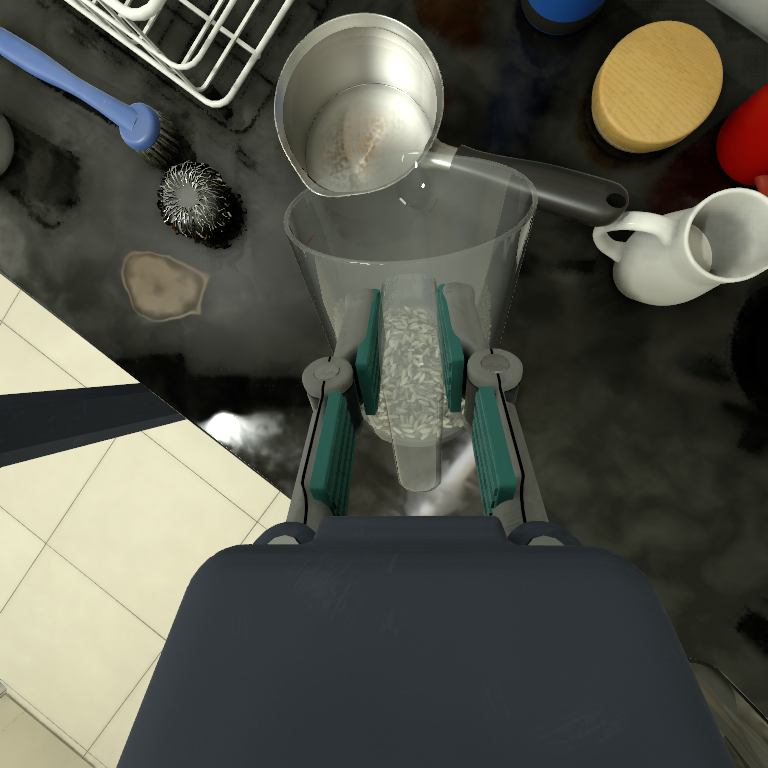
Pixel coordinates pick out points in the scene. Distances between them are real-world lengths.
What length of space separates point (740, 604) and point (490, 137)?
1.699 feet

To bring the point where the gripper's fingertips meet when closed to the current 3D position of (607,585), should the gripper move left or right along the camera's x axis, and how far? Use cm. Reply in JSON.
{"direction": "right", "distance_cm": 2.0}

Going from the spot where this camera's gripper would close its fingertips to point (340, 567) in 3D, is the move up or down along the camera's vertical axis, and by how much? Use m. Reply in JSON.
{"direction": "down", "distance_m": 0.045}

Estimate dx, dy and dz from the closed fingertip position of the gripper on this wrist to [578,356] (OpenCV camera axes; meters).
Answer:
(0.181, -0.009, 0.219)

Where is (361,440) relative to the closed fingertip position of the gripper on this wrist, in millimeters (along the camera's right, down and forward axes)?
(-33, 78, 246)

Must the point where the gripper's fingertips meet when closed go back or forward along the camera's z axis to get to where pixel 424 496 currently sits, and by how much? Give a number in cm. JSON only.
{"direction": "forward", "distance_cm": 24.3}

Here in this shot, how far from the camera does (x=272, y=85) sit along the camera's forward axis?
0.364 metres

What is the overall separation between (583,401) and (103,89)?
0.592m

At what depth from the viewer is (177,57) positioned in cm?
37.2

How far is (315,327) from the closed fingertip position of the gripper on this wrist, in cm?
25.9

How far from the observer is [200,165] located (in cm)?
34.7

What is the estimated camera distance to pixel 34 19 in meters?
0.383

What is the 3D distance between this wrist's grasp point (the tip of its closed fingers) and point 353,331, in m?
0.026

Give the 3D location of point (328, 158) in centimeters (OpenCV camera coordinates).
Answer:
(-5.5, -22.4, 35.9)

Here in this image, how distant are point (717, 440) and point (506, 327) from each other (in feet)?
0.747

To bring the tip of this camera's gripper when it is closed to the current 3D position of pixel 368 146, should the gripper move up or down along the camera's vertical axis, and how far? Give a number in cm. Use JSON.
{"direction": "up", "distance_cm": 21.4}

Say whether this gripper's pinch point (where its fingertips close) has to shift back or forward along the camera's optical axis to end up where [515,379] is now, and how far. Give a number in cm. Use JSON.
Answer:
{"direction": "back", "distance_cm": 3.9}

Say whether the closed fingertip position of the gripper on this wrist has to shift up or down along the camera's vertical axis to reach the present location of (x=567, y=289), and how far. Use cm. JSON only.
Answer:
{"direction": "up", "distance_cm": 7.4}

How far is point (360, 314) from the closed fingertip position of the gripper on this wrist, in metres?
0.021

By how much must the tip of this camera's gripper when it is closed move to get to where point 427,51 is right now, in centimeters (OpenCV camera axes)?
(2.4, -24.2, 14.8)
